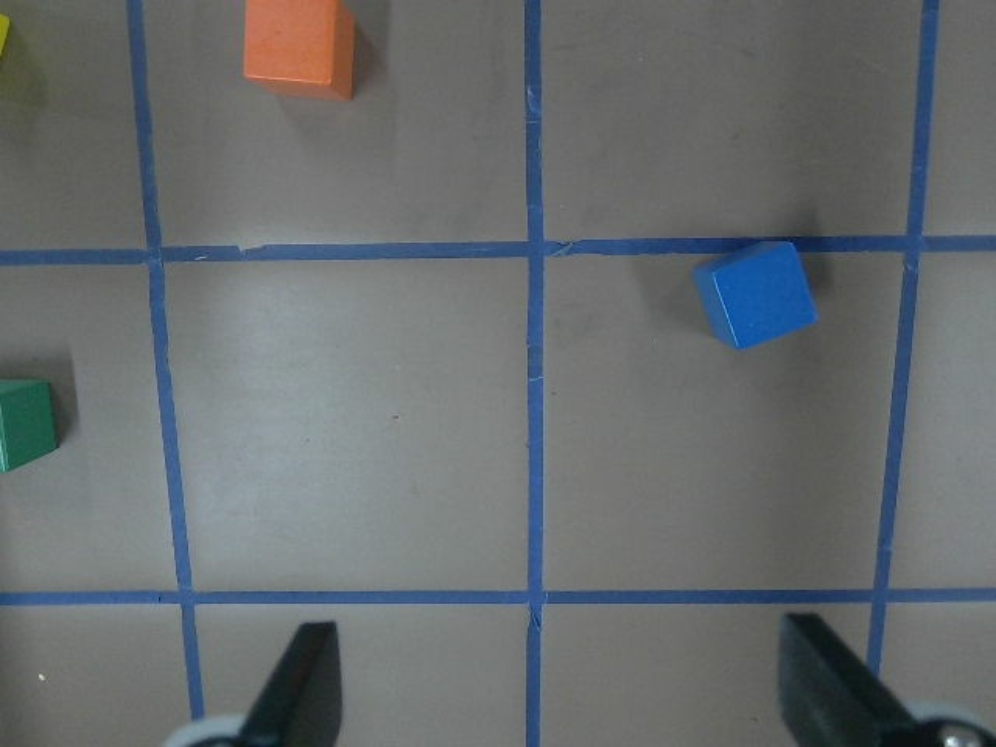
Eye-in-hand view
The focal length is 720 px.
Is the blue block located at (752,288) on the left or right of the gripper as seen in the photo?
Right

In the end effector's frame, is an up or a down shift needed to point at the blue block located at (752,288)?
Up

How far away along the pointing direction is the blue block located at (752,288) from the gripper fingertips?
Approx. 26 centimeters

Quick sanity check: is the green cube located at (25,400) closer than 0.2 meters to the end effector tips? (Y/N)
N

